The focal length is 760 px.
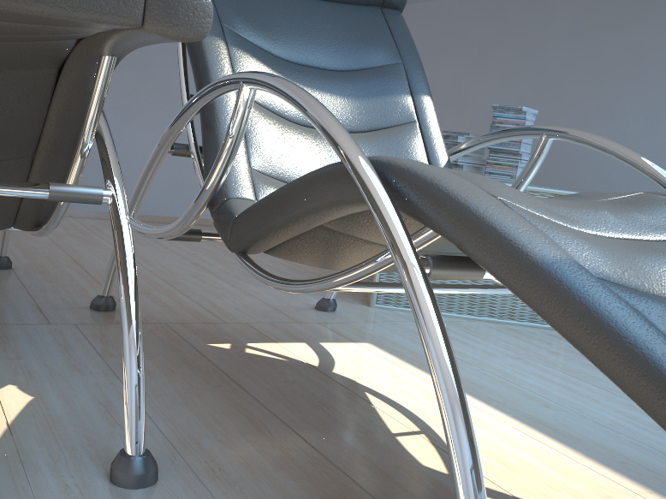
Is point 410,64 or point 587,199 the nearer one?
point 587,199

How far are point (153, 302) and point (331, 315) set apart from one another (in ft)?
1.93

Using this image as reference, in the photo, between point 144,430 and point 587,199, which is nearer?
point 144,430

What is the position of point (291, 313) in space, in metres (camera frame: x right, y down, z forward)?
(-0.14, 0.21, 2.51)

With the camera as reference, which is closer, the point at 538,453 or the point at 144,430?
the point at 144,430

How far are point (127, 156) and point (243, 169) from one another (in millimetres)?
2879

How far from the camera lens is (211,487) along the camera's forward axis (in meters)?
1.20

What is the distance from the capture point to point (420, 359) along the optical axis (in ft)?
6.99

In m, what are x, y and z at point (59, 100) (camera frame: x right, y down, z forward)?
(-0.48, -0.26, 1.35)

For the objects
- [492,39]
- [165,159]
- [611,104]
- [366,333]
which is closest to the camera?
[366,333]

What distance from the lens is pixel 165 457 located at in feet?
4.22

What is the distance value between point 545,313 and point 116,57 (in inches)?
30.1

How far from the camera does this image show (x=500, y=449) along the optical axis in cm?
151

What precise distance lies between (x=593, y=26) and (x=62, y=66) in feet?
9.22

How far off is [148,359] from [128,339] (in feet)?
2.07

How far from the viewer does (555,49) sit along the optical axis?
146 inches

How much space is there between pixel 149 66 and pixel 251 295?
6.97 feet

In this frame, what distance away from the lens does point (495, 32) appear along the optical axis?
410 centimetres

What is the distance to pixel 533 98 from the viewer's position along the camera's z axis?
3.82 meters

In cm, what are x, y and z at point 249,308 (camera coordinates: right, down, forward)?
(-28, 20, 251)

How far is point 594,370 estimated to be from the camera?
2264 millimetres

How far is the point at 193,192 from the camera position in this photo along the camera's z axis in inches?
180

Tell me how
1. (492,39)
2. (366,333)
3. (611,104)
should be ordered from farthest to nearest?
(492,39), (611,104), (366,333)
